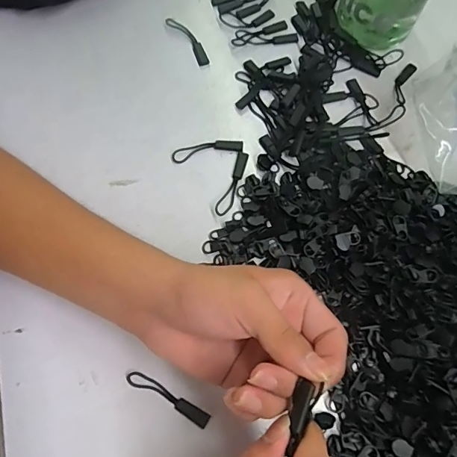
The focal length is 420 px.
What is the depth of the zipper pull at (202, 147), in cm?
35.2
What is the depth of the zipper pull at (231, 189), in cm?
34.1
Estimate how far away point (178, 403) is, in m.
0.28
